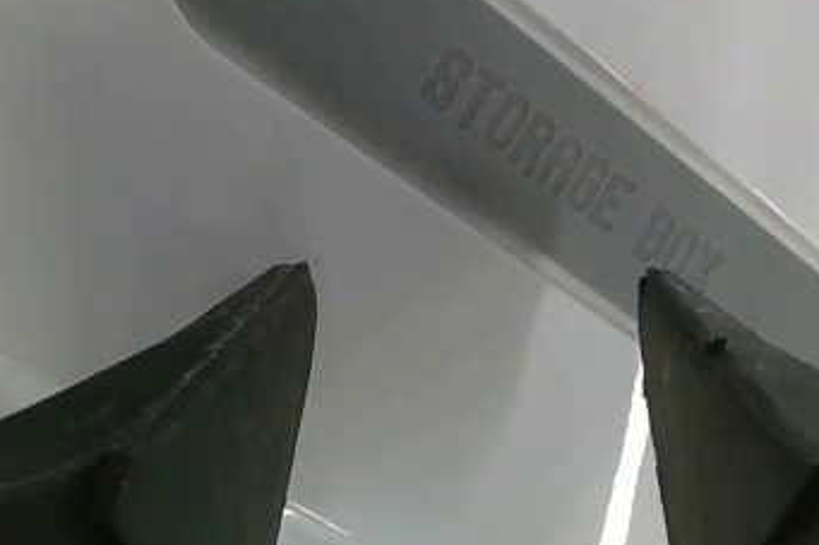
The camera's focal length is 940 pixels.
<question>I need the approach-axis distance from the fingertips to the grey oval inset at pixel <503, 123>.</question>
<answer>The grey oval inset at pixel <503, 123>: 31 millimetres.</answer>
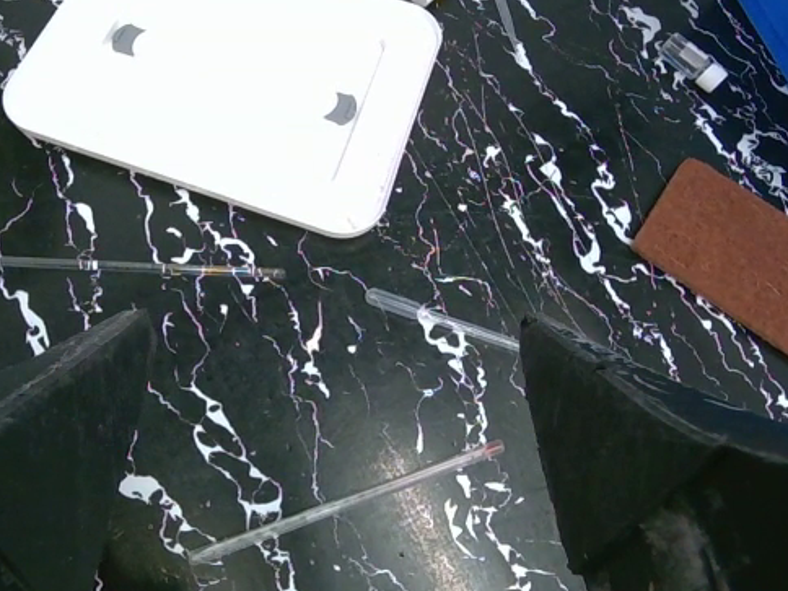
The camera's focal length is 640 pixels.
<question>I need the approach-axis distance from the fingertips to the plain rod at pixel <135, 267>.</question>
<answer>The plain rod at pixel <135, 267>: 188 millimetres.</answer>
